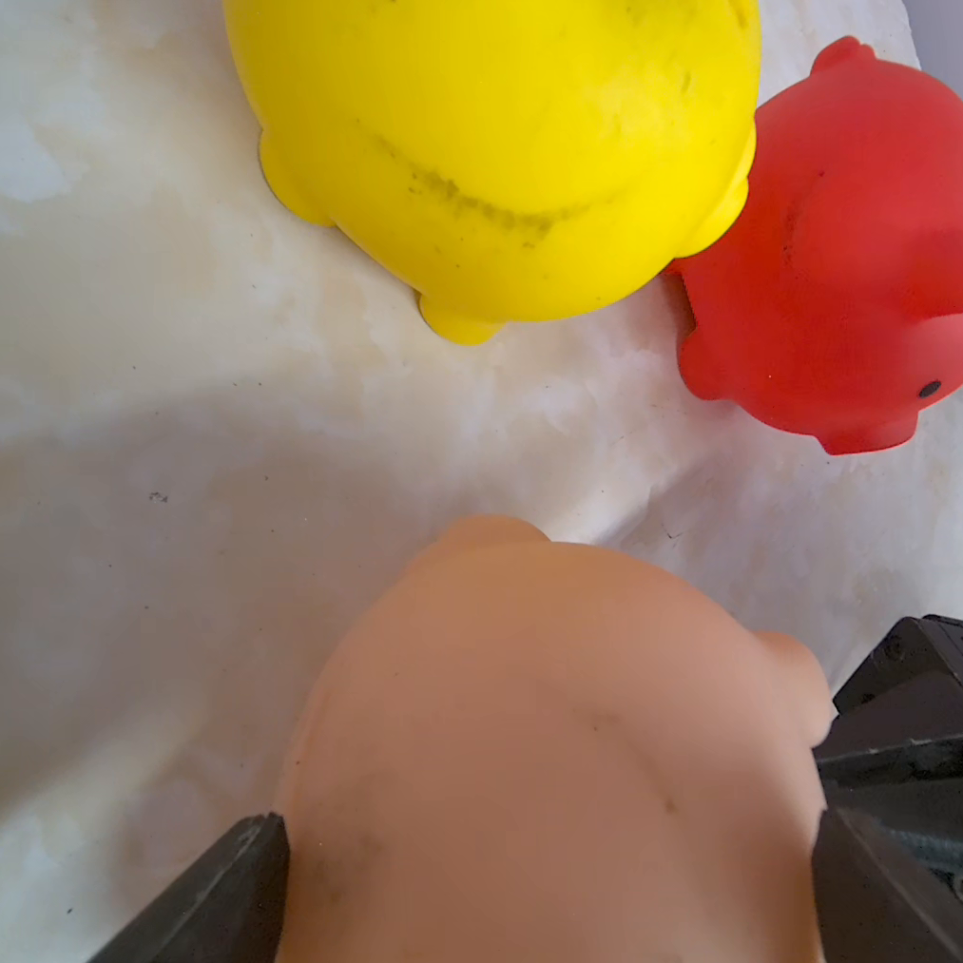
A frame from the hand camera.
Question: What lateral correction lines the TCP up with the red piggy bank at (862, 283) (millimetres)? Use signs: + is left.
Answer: -95

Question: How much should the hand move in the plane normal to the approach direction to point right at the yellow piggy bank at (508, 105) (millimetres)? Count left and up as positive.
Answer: [6, 95]

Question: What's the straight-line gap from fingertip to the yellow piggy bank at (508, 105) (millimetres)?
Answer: 113

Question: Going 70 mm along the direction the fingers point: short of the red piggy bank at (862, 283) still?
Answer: yes

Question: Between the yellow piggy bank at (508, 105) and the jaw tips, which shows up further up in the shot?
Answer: the yellow piggy bank at (508, 105)

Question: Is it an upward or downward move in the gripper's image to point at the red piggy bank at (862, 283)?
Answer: up

